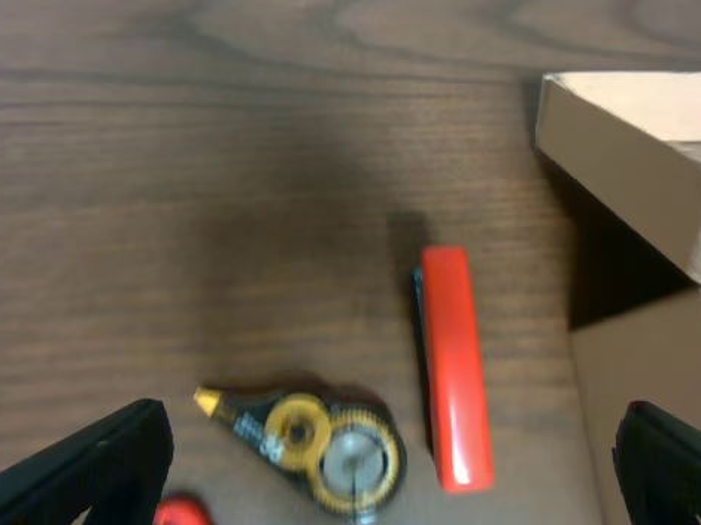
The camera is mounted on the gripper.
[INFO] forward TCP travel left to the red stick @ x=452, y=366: 9 cm
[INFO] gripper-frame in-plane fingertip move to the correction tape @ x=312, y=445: Left by 3 cm and down by 9 cm
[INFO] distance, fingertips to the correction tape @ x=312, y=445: 13 cm
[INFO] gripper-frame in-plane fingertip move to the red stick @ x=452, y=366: Right by 3 cm and down by 6 cm
